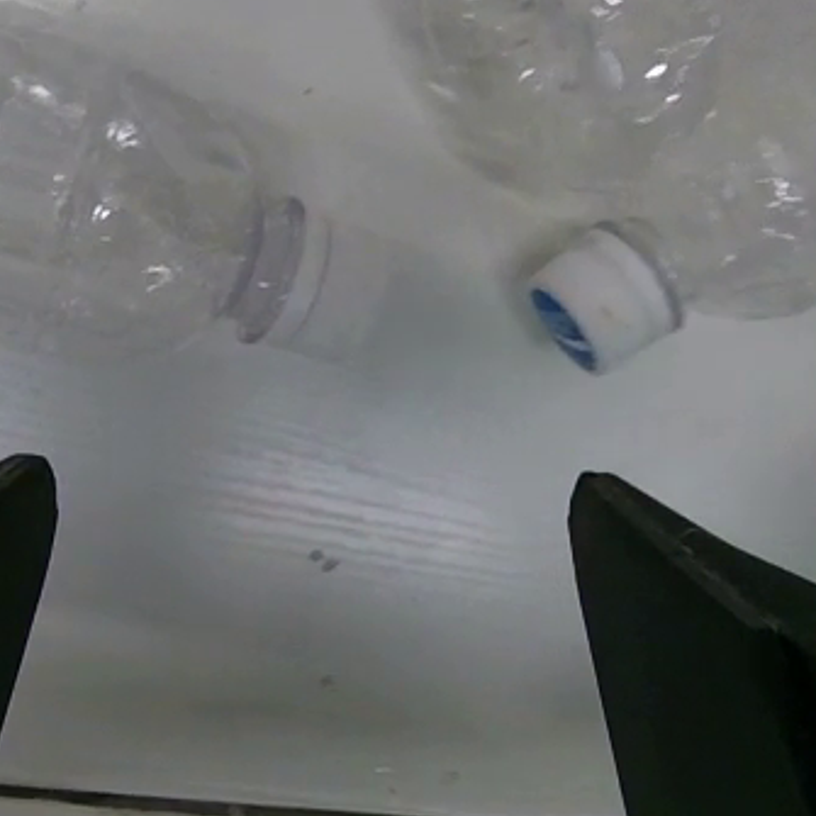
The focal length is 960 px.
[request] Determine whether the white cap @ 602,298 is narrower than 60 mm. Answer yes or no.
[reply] yes
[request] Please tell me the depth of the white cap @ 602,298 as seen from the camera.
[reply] 249 mm
